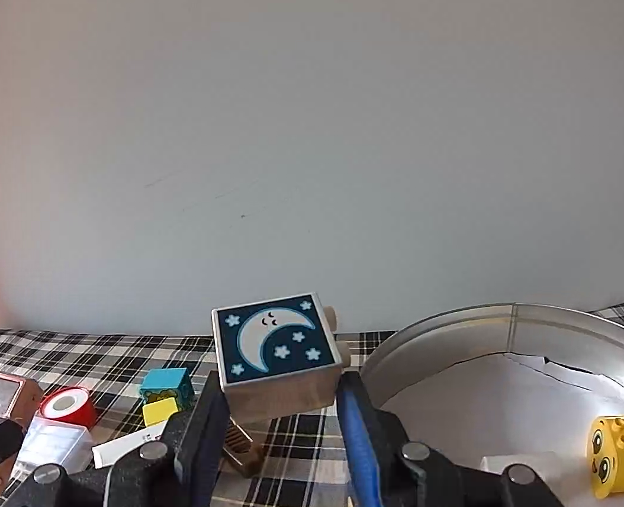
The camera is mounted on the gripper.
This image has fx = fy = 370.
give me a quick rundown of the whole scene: A two-fingered gripper is holding a wooden block with a moon and stars on its face. Below it are a teal block, a red roll-shaped item and other small things on a checkered cloth, with a large round pale container on the right holding a yellow toy with a face. A plain grey wall fills the background.
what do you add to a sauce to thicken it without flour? A cornstarch slurry
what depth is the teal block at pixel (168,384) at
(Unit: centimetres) 27 centimetres
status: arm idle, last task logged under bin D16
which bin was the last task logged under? Bin D16
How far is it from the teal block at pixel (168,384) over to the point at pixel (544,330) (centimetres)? 33 centimetres
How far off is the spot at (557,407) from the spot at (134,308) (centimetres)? 48 centimetres
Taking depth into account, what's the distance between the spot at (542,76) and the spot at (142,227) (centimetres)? 49 centimetres
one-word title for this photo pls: Gripping
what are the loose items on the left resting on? They're on a black and white plaid cloth.
